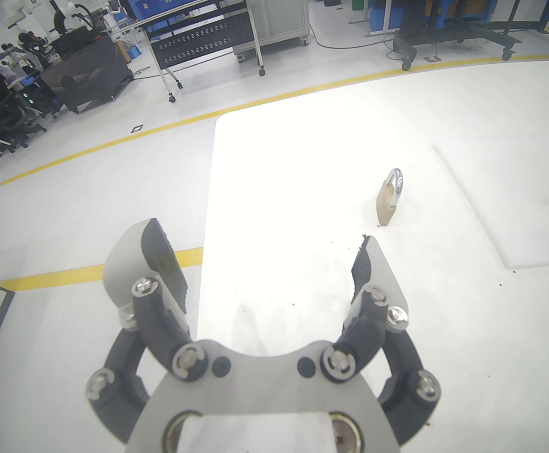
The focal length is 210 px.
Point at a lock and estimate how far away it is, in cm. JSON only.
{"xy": [388, 201], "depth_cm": 22.7}
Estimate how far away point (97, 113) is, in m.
2.62
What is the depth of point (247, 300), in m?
0.23
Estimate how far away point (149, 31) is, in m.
1.86
